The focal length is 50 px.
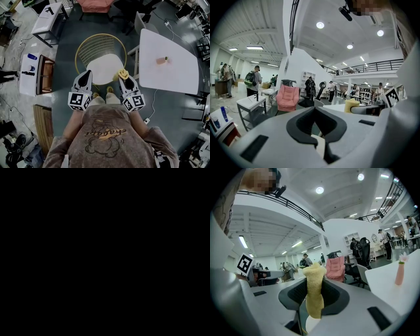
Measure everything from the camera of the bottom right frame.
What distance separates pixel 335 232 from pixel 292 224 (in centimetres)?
289.9

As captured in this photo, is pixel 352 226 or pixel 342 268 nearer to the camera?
pixel 342 268

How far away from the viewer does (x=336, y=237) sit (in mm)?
3279

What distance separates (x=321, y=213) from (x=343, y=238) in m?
4.532

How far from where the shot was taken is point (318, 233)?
2.895 meters

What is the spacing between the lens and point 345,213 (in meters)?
5.184

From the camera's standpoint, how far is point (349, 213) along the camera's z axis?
496.9 cm

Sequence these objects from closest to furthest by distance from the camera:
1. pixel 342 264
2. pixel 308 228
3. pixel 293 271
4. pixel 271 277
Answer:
pixel 271 277
pixel 342 264
pixel 308 228
pixel 293 271

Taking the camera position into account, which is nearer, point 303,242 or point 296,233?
point 296,233

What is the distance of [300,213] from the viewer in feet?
6.681

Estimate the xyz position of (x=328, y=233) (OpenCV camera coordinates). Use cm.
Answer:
(104.1, -150.5, 359.9)

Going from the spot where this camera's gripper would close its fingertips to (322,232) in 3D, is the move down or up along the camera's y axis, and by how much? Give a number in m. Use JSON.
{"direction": "up", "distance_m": 1.452}

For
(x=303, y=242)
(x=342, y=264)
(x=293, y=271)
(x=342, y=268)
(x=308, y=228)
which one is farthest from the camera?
(x=303, y=242)

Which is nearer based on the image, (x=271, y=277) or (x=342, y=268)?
(x=271, y=277)

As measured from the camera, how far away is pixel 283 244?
2.936m

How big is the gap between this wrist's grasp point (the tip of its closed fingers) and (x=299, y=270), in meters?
4.914

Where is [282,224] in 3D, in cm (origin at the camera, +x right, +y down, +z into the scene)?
(-134.3, -117.1, 162.8)

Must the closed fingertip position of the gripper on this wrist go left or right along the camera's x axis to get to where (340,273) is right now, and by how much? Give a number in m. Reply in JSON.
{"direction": "right", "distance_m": 0.675}

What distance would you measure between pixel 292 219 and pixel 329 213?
6.232 m

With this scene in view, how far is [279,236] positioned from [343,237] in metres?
3.916

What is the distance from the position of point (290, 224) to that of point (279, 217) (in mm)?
715

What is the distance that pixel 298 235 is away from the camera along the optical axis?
2880 millimetres

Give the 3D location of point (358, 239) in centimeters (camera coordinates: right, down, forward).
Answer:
(267.3, -86.0, 243.1)

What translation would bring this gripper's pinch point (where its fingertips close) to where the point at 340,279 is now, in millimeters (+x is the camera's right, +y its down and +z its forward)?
(687, 646, 1046)

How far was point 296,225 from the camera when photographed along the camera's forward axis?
194.7 centimetres

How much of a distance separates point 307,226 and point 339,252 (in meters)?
1.900

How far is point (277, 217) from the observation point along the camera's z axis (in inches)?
41.20
